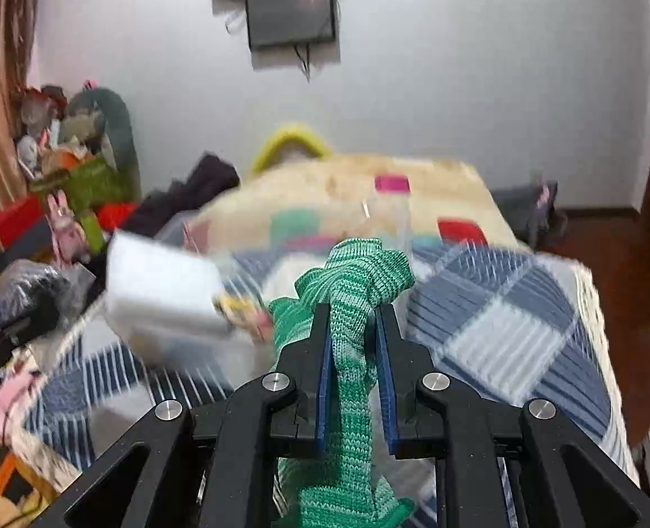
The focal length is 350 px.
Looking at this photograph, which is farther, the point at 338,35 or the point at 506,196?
the point at 506,196

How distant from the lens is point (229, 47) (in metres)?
1.354

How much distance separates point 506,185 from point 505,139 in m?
0.254

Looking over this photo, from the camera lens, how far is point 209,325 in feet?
0.855

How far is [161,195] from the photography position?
1.023 metres

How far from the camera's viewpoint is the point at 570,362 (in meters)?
0.207

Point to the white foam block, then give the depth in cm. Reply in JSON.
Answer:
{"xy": [164, 289], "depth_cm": 26.9}

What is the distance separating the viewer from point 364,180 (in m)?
0.841

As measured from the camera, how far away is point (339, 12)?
123.4 centimetres

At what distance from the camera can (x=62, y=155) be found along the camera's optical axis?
1.224 meters

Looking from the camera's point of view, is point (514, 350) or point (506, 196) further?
point (506, 196)

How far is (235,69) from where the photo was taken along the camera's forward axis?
141.3 centimetres

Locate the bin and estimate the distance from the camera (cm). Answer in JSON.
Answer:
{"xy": [182, 341], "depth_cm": 22.9}

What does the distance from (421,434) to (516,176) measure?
6.144 ft

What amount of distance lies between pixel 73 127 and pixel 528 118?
238.4 centimetres

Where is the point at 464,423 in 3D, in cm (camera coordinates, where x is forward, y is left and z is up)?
(6.3, -2.8, -3.4)

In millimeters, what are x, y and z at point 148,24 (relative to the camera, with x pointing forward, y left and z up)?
(1278, 937, 1177)

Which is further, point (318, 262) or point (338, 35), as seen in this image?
point (338, 35)

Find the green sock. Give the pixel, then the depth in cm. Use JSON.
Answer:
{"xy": [351, 364], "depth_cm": 9.9}

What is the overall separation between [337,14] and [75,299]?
1.558 m
